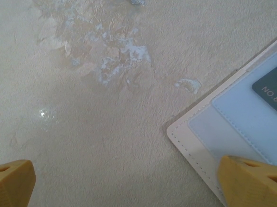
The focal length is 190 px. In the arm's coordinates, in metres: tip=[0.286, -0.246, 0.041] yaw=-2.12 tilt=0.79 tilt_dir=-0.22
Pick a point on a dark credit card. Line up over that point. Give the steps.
Dark credit card: pixel (266, 88)
Where the gripper would land: (136, 163)
Gap right in the picture ≈ 0.073 m
Gap up in the picture ≈ 0.039 m
Picture right, in the arm's axes = (cos(yaw), sin(yaw)) = (cos(-2.12), sin(-2.12)) = (-0.522, -0.853)
Picture up, in the arm's axes = (-sin(yaw), cos(yaw)) = (0.853, -0.522)
Move = gap right × picture right + gap up × picture up = 0.073 × (-0.522, -0.853) + 0.039 × (0.853, -0.522) = (-0.005, -0.083) m
Goal = tip + move = (0.286, -0.246) + (-0.005, -0.083) = (0.281, -0.329) m
Length of the move = √((-0.005)² + (-0.083)²) = 0.083 m
Lined up already (within 0.02 m)? 0.083 ≥ 0.02, so no
